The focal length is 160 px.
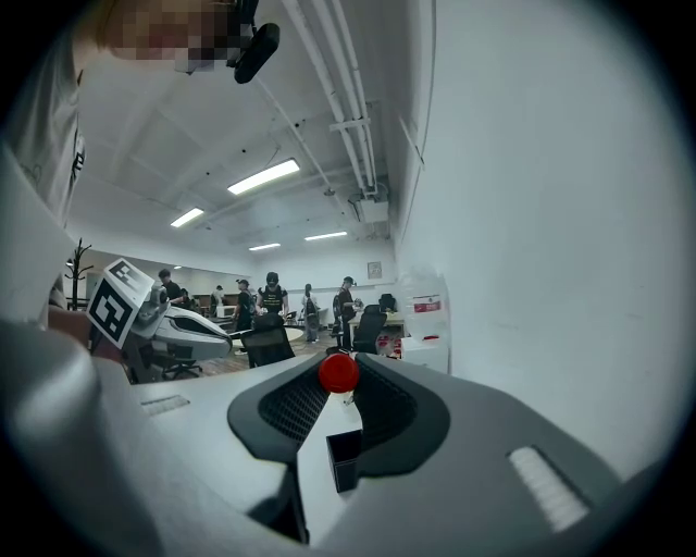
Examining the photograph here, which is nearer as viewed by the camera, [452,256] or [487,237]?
[487,237]

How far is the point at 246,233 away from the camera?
5013 millimetres

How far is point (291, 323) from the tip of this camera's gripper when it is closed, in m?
5.968

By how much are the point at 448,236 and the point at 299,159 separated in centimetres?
284.3

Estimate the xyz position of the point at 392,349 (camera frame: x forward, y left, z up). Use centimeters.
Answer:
(197.3, -58.8, -96.9)

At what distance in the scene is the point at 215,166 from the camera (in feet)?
7.456

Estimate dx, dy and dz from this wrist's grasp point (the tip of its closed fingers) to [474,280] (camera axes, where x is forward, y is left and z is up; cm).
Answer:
(48.3, -54.7, 3.0)

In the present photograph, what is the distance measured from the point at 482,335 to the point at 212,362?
3774 mm

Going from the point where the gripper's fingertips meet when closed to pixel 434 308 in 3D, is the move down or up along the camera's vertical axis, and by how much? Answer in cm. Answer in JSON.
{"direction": "down", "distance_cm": 16.2}

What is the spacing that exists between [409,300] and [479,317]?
0.493 m

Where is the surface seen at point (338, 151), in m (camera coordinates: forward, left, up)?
(2.390, 0.130, 2.073)

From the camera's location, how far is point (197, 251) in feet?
13.519

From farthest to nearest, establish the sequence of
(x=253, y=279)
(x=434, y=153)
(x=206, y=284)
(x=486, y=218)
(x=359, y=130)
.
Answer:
(x=253, y=279), (x=206, y=284), (x=359, y=130), (x=434, y=153), (x=486, y=218)

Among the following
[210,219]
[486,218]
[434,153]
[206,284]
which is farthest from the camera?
[206,284]

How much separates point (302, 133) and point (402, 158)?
1.534 m

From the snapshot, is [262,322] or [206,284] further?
[206,284]

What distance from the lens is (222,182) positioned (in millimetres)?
2700

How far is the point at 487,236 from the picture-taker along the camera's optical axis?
1.524 ft

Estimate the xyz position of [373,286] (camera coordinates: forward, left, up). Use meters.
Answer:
(5.195, -0.866, -0.381)

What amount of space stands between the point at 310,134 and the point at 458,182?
2442 mm

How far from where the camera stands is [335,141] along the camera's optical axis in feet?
7.158

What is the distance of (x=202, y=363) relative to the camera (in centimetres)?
219.9

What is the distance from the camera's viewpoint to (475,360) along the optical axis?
558 mm

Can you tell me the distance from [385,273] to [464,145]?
475.5 centimetres

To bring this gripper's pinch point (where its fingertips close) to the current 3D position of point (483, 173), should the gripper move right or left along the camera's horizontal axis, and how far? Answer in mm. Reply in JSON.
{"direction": "right", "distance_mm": 467}

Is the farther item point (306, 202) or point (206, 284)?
point (206, 284)

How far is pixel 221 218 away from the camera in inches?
147.05
